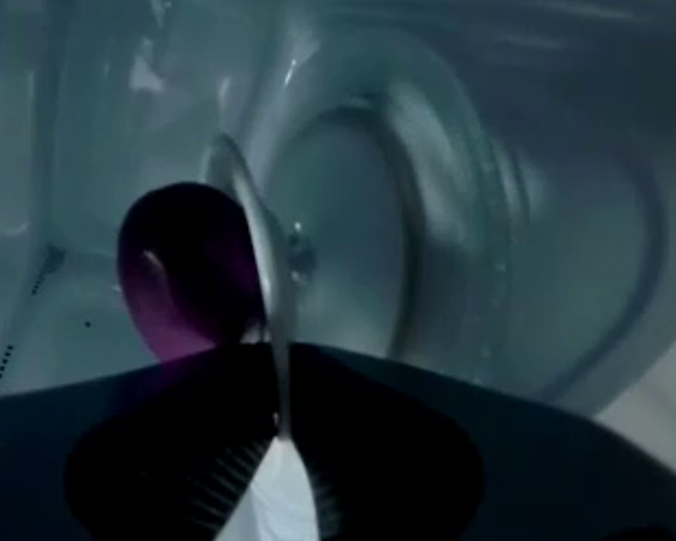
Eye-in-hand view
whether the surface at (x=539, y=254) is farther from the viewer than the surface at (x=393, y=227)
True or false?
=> false
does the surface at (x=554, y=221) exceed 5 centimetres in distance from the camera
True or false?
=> true
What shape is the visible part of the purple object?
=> Rounded, roughly oval
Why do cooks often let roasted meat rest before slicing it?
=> Resting helps the meat keep more of its juices when it is cut.
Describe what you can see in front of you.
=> My two black gripper fingers are at the bottom of the view, closed around a thin, pale edge that rises up between them. To the left of that edge is a glossy dark purple object that looks like an eggplant. Behind them is a shiny, bluish-green surface with curved contours, which may be the inside of a tub or basin.
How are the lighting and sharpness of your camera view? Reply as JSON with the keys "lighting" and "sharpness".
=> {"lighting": "dim", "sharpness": "soft"}
